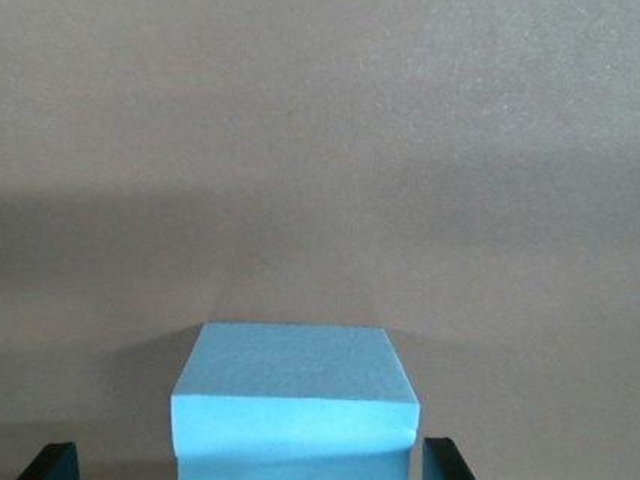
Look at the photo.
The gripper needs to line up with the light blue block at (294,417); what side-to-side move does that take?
Should be 1.2 centimetres right.
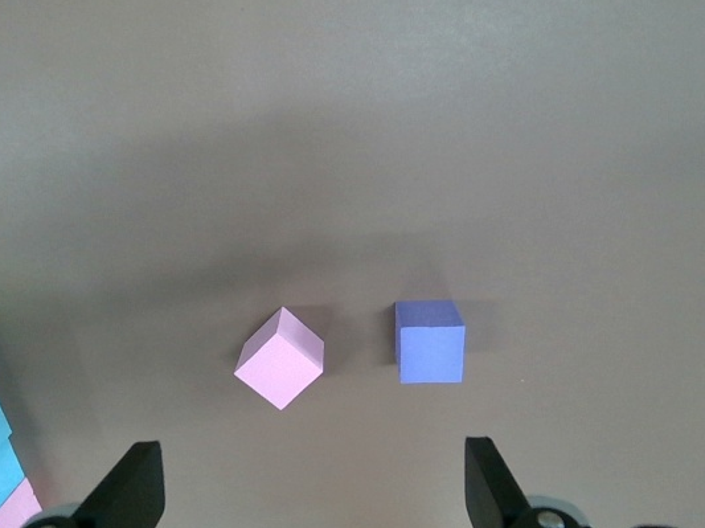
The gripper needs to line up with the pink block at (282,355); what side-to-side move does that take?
Should be 4.7 centimetres left.
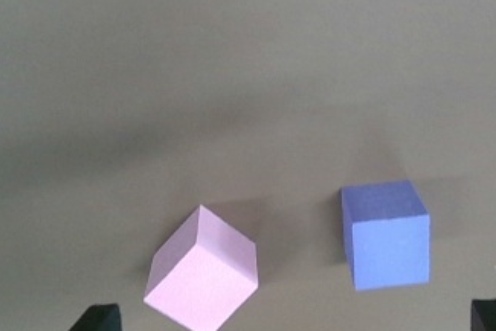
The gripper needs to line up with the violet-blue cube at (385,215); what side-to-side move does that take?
Should be 5.1 centimetres right.
